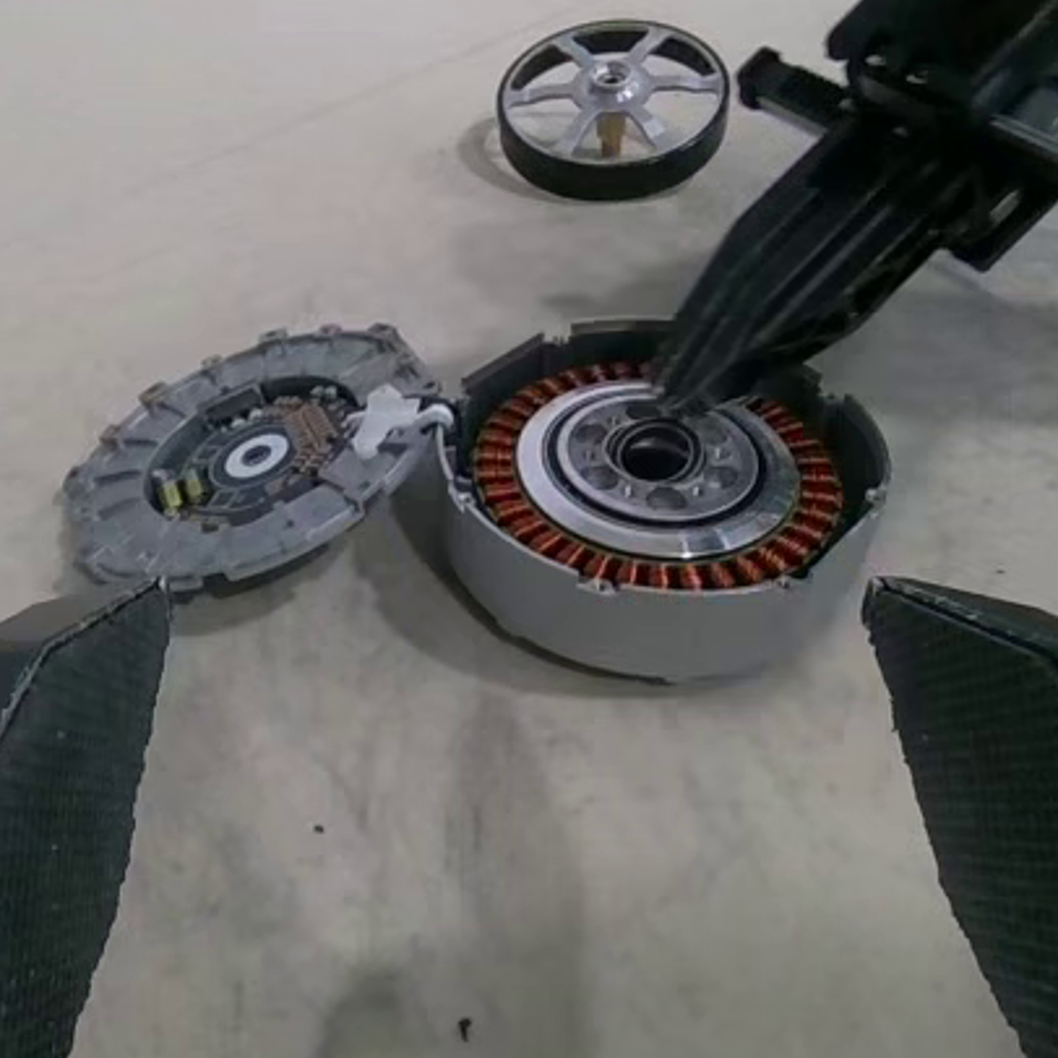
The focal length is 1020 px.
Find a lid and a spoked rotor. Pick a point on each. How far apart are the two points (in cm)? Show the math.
Lid: at (248, 449), depth ≈ 24.2 cm
Spoked rotor: at (611, 108), depth ≈ 33.6 cm
Difference in the image plane ≈ 15.7 cm
Depth difference = 33.6 − 24.2 = 9.4 cm
Total distance = √(difference in the image plane² + depth difference²) = √(15.7² + 9.4²) = 18.3 cm
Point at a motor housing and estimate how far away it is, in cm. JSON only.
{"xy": [655, 499], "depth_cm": 20.1}
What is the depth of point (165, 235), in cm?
34.6
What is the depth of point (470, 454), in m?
0.223
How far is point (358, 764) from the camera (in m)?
0.190
